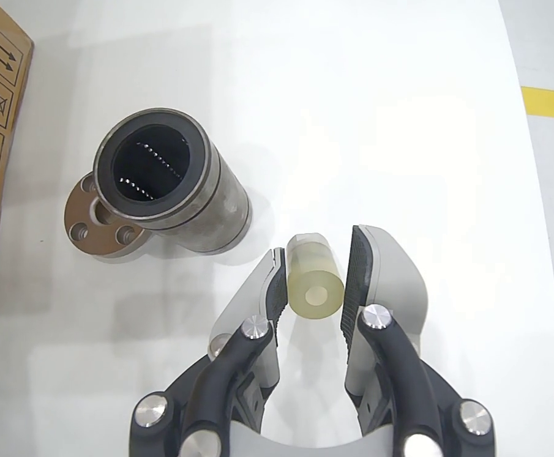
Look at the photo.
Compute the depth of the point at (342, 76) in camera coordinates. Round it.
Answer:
Looks like 0.21 m.
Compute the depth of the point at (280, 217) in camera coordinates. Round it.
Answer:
Looks like 0.19 m.
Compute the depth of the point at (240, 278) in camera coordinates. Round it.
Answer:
Looks like 0.19 m.
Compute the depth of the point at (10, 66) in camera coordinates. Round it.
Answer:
Looks like 0.25 m.
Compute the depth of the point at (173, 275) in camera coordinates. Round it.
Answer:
Looks like 0.20 m.
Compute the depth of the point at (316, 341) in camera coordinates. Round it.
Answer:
Looks like 0.17 m.
